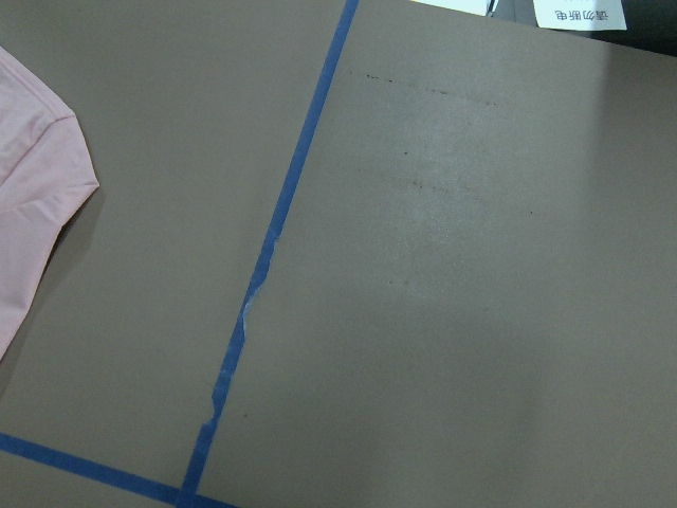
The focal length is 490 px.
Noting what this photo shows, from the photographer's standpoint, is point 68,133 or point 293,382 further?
point 68,133

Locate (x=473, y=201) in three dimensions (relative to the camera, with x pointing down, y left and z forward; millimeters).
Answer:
(-37, -98, 359)

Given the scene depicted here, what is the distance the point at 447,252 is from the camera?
349 millimetres

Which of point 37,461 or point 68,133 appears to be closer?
point 37,461

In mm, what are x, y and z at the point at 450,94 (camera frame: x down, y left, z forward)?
(-123, -86, 383)

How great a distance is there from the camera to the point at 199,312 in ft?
1.111

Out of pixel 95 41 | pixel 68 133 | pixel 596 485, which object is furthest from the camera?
pixel 95 41

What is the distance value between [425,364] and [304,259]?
0.362 ft

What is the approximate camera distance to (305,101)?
383mm

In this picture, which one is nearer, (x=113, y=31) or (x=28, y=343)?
(x=28, y=343)

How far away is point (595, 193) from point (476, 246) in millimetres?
99

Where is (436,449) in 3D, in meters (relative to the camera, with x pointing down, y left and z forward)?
(0.126, -0.062, 0.313)

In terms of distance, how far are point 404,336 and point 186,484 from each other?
0.169 m

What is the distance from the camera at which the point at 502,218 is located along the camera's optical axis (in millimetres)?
355

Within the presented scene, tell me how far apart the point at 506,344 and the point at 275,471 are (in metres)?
0.173

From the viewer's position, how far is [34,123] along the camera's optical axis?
14.92 inches

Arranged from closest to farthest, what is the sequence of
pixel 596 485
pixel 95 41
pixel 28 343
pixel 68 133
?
1. pixel 596 485
2. pixel 28 343
3. pixel 68 133
4. pixel 95 41

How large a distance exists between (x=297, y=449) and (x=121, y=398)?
0.122 m

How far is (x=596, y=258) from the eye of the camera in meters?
0.346

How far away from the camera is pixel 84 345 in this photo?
0.334 m

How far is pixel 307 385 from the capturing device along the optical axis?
325mm

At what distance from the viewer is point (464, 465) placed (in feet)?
1.019

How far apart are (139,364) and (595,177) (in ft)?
1.155
